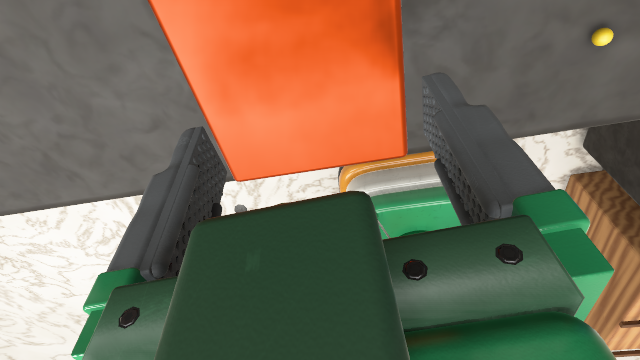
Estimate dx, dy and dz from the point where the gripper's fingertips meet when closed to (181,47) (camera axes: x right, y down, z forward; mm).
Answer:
(-64, -39, 7)

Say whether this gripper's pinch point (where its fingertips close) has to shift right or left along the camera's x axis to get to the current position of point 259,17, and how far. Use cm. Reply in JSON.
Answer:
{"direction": "left", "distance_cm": 2.5}

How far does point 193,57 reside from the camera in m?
0.17

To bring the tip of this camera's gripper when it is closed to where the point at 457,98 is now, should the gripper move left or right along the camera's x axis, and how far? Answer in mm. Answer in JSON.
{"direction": "right", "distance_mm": 51}

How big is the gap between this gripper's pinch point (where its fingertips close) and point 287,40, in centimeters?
4.4

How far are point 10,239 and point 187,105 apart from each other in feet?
6.17

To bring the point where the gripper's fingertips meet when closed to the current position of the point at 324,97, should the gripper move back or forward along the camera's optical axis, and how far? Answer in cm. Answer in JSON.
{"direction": "forward", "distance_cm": 2.4}

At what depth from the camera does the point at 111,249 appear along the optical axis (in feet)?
5.41

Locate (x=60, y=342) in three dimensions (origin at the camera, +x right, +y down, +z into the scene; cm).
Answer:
(-173.1, 108.4, 231.3)

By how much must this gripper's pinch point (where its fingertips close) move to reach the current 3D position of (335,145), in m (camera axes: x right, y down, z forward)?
(0.011, 0.003, 0.044)

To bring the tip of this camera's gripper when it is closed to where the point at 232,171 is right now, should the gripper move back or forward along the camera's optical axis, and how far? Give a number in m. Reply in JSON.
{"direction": "forward", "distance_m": 0.058}

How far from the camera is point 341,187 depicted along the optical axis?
119.4 centimetres

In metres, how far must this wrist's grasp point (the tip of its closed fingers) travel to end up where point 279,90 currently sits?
0.04

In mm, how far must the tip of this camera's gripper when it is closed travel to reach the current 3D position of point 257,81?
44

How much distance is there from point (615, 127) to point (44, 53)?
1.34 m

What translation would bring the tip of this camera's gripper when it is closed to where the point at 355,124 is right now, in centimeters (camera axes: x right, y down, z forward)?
(2.1, -0.7, 3.4)

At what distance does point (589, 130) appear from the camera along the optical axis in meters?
1.16

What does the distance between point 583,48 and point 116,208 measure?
161.5 centimetres

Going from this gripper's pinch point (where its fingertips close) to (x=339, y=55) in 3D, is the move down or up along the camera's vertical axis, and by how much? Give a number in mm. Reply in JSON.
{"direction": "up", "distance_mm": 36}

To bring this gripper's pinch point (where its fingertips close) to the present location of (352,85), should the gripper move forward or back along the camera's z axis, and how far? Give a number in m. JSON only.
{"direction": "forward", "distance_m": 0.019}
